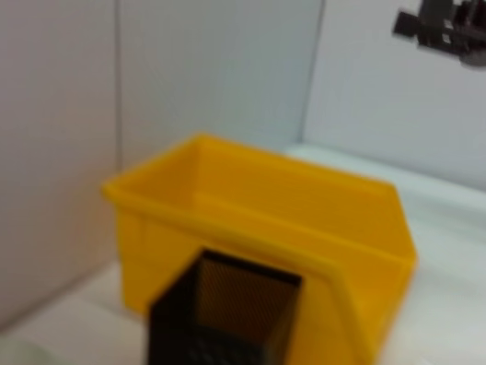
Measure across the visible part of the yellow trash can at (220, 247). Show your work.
Physical size ≈ 23.6 cm
Opposite edges: (117, 220), (402, 296)
Size in pixels = sqrt((402 - 117)^2 + (296 - 220)^2) = 295 px
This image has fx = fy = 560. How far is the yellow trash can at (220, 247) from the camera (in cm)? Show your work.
Distance from the camera = focal length * physical size / size in pixels = 560 * 23.6 / 295 = 44.8 cm
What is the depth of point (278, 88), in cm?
73.3
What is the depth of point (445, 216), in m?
0.689
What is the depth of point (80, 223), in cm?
46.5
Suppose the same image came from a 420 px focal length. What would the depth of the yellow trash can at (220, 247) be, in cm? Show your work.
Distance from the camera = focal length * physical size / size in pixels = 420 * 23.6 / 295 = 33.6 cm
